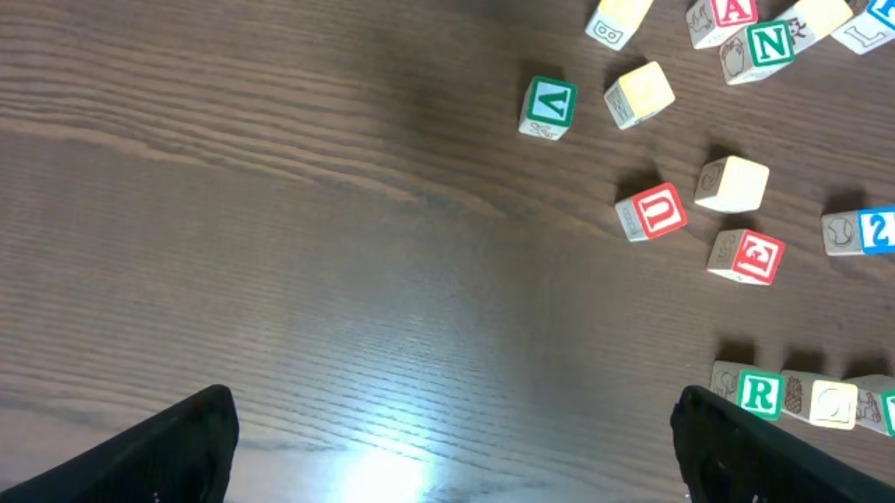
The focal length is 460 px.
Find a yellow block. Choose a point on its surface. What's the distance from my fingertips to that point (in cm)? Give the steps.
Where the fingertips would meet: pixel (446, 413), depth ≈ 9.5 cm
Yellow block: pixel (645, 84), depth ≈ 29.9 cm
Ahead = object depth - fingertip depth = 29.9 - 9.5 = 20.4 cm
Right of the fingertips ≈ 13.0 cm
Down from the fingertips ≈ -14.5 cm
Distance = √(ahead² + right² + down²) = √(20.4² + 13.0² + (-14.5)²) = 28.2 cm
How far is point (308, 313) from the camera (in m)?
0.321
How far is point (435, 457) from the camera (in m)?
0.320
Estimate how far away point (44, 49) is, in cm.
32.3
